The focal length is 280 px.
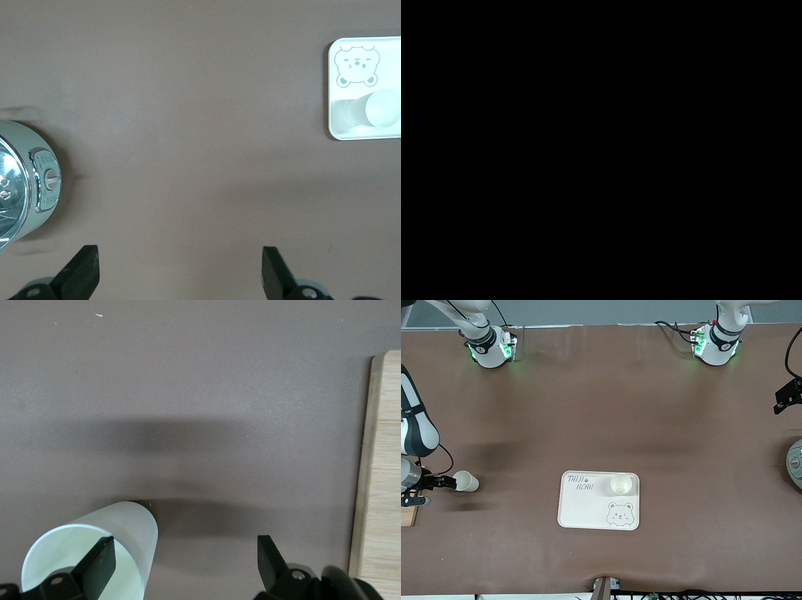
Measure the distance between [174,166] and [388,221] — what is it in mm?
516

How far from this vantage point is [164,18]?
0.591 meters

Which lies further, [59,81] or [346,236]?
[346,236]

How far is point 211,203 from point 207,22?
395mm

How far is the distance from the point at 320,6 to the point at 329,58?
0.372 ft

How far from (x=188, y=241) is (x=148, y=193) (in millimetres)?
145

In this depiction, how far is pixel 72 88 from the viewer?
1.941ft

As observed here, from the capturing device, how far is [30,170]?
474mm

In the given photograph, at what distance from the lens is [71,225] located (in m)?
0.611

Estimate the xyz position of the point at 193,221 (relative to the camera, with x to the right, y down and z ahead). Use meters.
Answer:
(-0.016, 0.161, 0.623)

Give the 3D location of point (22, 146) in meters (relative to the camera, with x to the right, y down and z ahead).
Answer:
(-0.315, -0.006, 0.482)

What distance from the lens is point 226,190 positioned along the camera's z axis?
0.622m

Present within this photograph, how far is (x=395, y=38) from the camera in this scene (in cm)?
61.5

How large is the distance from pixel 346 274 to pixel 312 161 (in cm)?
28.5

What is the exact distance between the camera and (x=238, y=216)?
2.059 ft

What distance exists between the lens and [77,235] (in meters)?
0.613

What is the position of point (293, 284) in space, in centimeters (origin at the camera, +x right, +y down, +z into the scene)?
(3.9, 5.6, 11.5)

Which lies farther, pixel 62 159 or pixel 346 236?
pixel 346 236

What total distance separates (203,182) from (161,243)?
0.172 metres

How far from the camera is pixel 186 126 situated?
60.9cm
